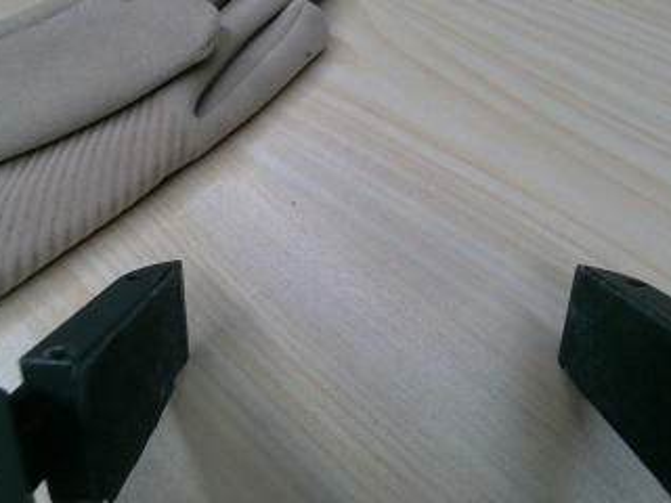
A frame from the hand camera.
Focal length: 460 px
Measured from the camera, point 416,403 is 99 mm away.
Between point 328,82 and point 323,386, the one more in the foreground is point 323,386.
The depth at point 296,277 is 112 mm.
Along the camera's viewing axis, point 313,359 is 103 mm out.
The range from the camera to point 659,145 is 131 mm.
The distance between the lens and point 334,22 is 158 mm.
The segment joining point 328,82 and point 416,403 has a length of 99 mm.
